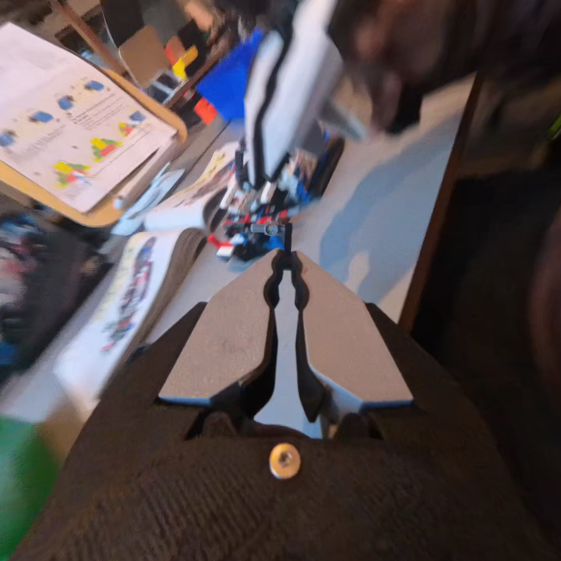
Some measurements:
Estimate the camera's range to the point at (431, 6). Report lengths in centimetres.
15.3 centimetres
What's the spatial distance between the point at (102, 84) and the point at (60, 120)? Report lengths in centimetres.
13.0 centimetres
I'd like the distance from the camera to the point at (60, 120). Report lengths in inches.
20.9 inches
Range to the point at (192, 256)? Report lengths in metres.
0.372 metres
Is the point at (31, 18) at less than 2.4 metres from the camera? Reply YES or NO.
NO
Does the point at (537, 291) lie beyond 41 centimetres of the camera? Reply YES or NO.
NO
